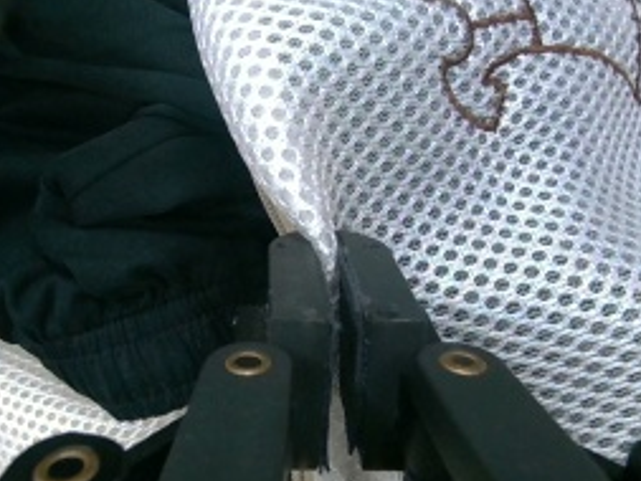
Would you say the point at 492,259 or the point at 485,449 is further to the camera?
the point at 492,259

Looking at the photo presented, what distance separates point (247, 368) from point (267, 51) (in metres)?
0.076

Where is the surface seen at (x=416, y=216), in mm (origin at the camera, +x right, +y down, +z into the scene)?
(24, -6, 140)

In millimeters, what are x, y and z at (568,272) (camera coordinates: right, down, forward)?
(56, 7, 130)

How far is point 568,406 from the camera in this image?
0.127m

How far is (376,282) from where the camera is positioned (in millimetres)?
87

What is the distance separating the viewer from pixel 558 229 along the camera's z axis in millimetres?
140

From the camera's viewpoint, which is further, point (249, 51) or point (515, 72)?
point (515, 72)

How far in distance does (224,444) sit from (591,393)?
10.0cm

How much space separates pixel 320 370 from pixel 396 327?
0.012 metres

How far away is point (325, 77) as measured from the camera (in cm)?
12.7

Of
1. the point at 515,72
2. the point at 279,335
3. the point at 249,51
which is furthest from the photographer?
the point at 515,72

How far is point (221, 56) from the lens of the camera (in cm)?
11.9

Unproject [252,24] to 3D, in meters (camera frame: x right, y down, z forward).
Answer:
(-0.015, -0.048, 0.122)

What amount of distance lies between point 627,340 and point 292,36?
99 mm

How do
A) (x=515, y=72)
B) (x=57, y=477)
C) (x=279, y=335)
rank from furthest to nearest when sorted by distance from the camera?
(x=515, y=72), (x=279, y=335), (x=57, y=477)

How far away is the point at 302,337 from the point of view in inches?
2.99

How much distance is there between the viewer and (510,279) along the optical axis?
130 millimetres

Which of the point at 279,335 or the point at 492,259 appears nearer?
the point at 279,335

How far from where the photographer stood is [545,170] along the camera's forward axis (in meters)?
0.157

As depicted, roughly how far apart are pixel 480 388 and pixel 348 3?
0.341 ft

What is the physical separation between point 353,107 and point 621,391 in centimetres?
8.8

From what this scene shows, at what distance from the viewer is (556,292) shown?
0.416 ft
